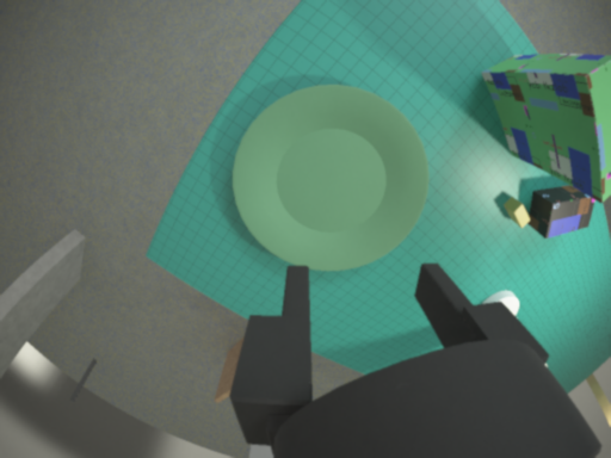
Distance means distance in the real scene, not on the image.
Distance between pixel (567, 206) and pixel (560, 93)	209 mm
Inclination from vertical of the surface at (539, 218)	0 degrees
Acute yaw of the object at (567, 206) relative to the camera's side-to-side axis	11 degrees
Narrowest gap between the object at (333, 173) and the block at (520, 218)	134 mm
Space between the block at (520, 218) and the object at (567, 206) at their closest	20 mm
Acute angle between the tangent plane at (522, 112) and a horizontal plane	90 degrees
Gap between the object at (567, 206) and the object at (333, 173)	185 mm
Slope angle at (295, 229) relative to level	20 degrees
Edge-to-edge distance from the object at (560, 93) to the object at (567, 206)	69 mm
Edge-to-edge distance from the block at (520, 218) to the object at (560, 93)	59 mm
